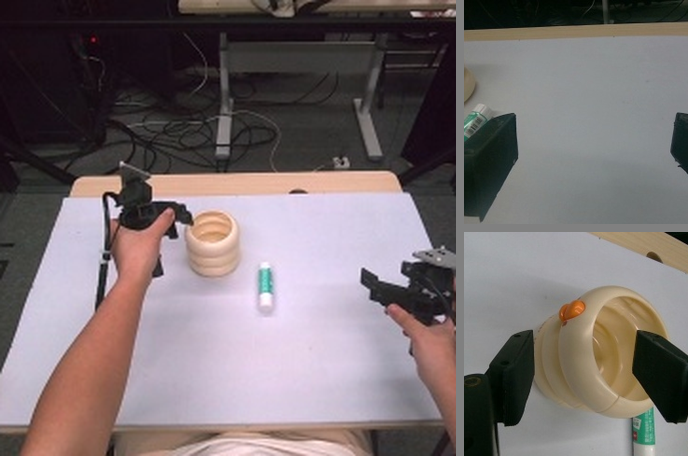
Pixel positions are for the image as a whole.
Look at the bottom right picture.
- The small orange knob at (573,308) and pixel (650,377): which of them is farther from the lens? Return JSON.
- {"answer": "small orange knob at (573,308)"}
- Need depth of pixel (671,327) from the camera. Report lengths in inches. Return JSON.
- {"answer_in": 13.3}
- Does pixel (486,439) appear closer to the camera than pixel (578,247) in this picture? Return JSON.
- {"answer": true}
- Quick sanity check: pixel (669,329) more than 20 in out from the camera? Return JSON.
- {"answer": false}
